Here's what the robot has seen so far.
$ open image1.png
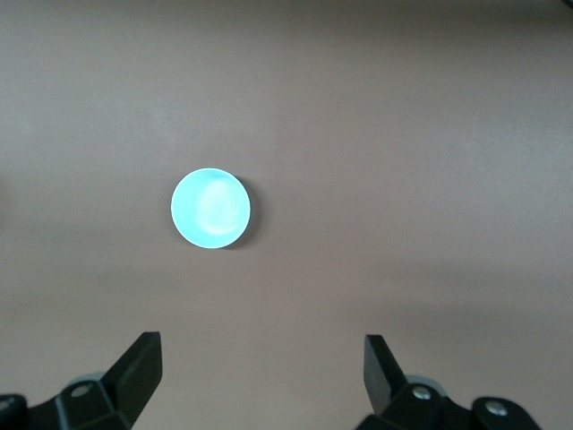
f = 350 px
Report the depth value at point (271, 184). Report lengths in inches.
21.5 inches

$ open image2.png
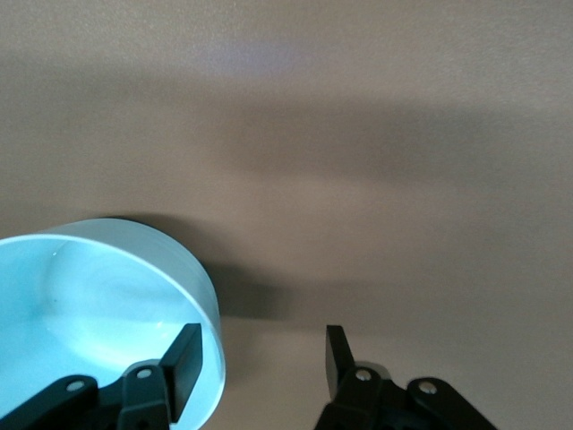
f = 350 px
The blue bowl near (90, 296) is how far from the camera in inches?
7.1 inches

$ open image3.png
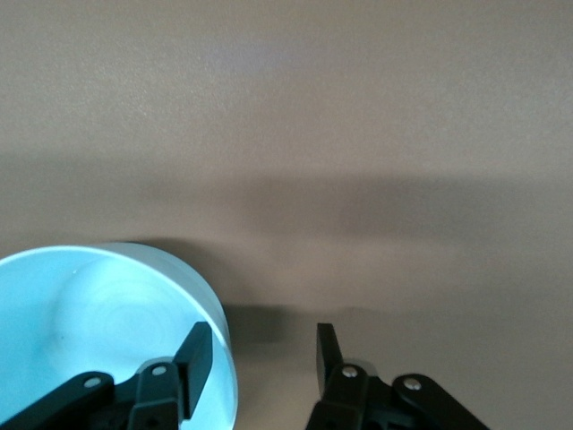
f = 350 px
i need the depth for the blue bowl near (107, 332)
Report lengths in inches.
6.9 inches

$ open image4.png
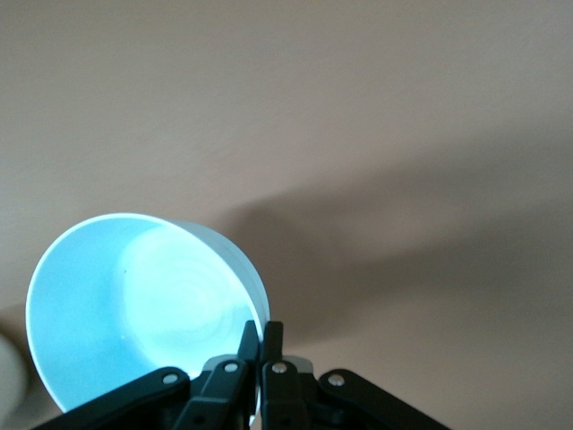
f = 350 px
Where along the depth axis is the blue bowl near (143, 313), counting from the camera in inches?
7.7 inches

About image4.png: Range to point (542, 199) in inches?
9.3 inches

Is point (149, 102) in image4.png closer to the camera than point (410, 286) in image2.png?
No

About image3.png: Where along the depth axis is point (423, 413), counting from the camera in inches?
3.7 inches

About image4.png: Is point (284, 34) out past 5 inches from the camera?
Yes

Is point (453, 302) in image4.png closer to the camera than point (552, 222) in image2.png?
No

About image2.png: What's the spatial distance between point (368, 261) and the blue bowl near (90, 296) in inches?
5.7 inches

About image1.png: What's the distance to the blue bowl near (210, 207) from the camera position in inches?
21.9 inches

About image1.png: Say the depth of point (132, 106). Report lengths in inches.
21.8 inches

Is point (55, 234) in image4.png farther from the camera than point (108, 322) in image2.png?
Yes

